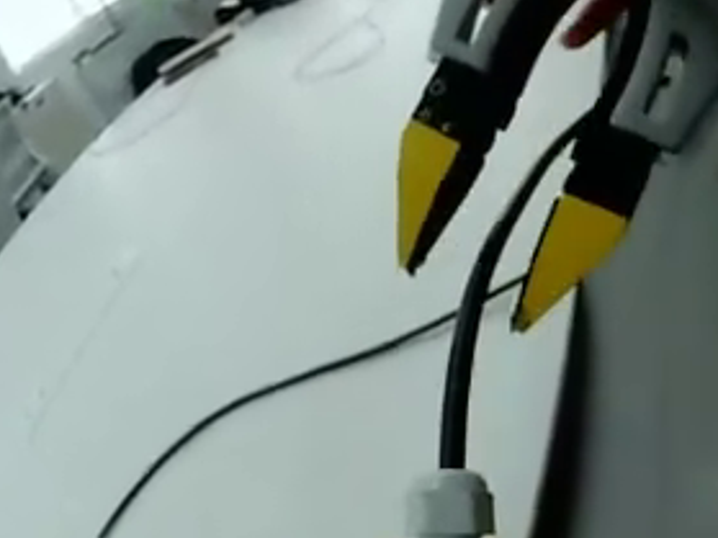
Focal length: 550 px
Which has the lower depth value, the point at column 297, row 446 or the point at column 698, row 52?
a) the point at column 297, row 446
b) the point at column 698, row 52

b

In terms of depth, which comes first from the camera: the point at column 209, row 222 or the point at column 6, row 261?
a) the point at column 6, row 261
b) the point at column 209, row 222

b

Which is the more faraway one, the point at column 371, row 513 or the point at column 88, row 16?
a) the point at column 371, row 513
b) the point at column 88, row 16

b

How far is the point at column 297, row 446 away from the point at column 209, row 222?
a) 228 mm
b) 380 mm

b

What's the as-the-crow-flies distance from the point at column 119, row 11 to the point at column 371, row 513?
a) 3263 mm
b) 1547 mm
c) 734 mm
d) 348 mm

a

